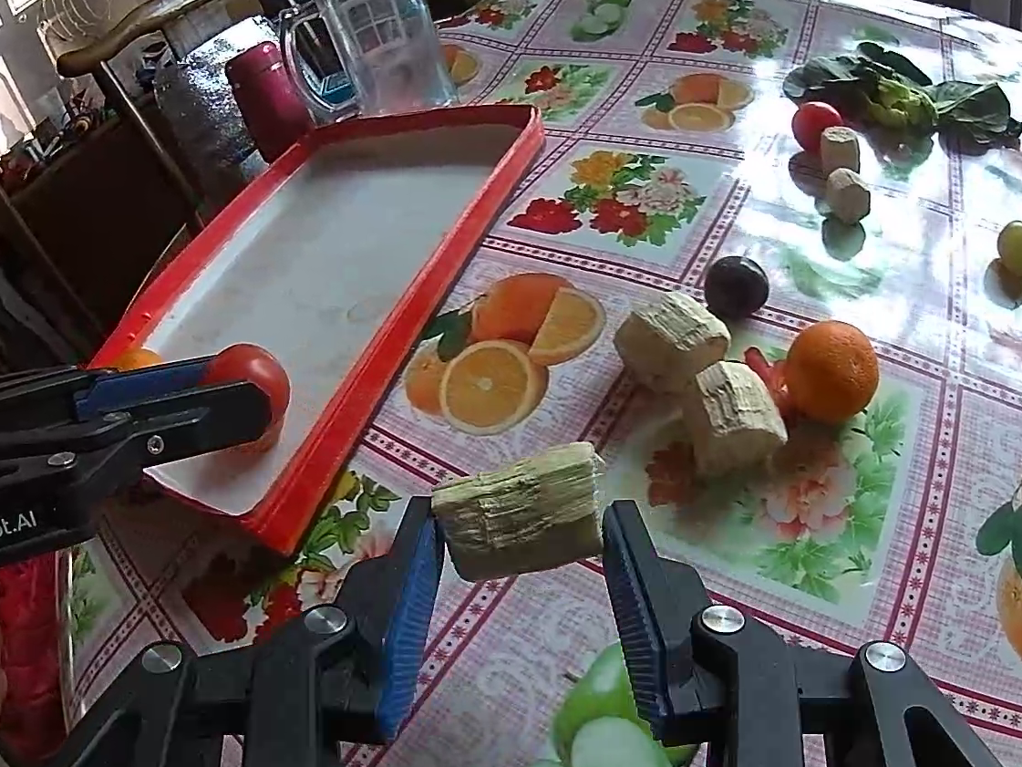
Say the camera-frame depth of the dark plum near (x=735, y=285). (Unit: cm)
About 21.0 cm.
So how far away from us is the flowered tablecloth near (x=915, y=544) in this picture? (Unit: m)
Somewhere near 0.141 m.
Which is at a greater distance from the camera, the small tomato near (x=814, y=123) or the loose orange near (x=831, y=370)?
Probably the small tomato.
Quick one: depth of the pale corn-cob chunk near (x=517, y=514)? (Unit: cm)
Estimated at 11.0 cm.
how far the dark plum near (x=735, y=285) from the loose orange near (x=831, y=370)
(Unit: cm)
Somewhere around 6.0 cm.
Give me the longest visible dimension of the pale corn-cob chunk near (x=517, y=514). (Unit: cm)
It measures roughly 3.3 cm.
